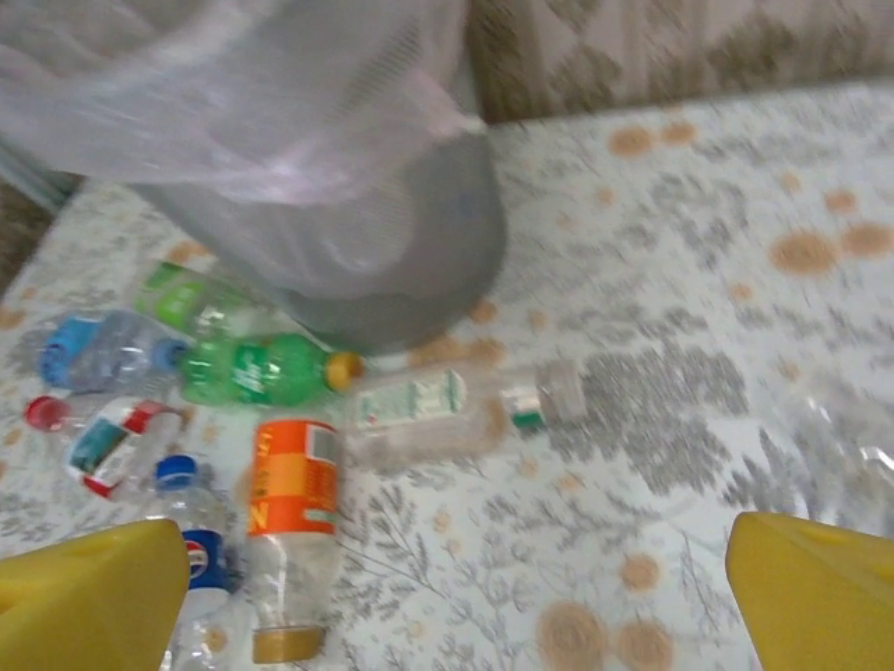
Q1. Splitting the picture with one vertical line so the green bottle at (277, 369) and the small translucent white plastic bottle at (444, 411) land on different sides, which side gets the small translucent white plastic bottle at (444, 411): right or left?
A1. right

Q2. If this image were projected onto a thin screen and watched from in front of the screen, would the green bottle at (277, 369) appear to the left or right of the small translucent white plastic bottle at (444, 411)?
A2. left

